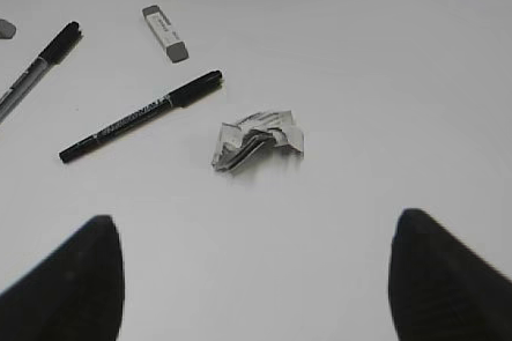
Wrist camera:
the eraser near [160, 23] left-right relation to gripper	left
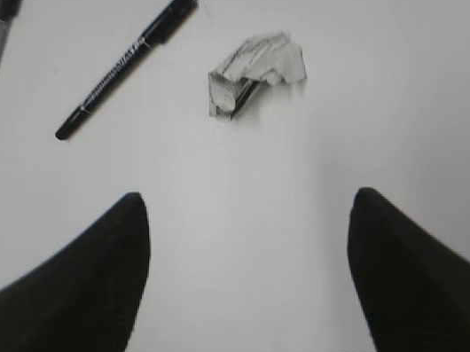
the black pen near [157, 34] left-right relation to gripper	left
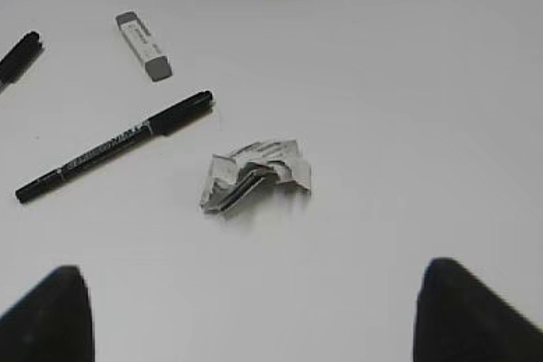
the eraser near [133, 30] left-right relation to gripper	left
